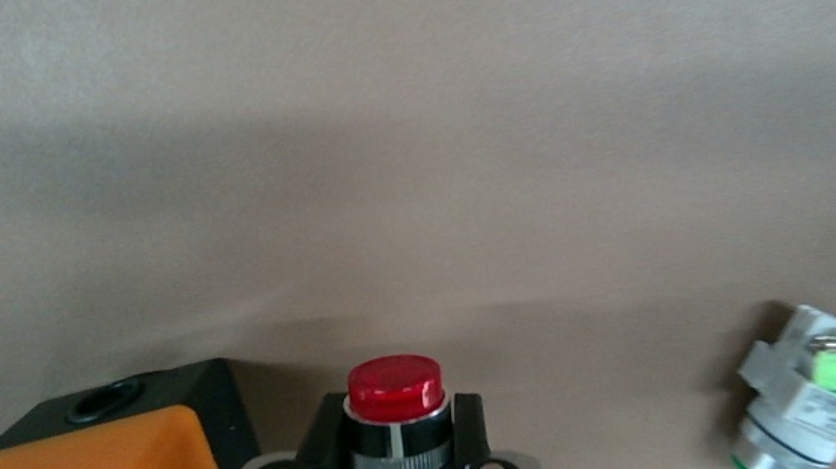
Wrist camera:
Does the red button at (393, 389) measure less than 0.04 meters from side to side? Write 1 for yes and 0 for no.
1
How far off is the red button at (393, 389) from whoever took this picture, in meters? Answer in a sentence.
The estimated depth of the red button at (393, 389) from the camera is 0.141 meters.
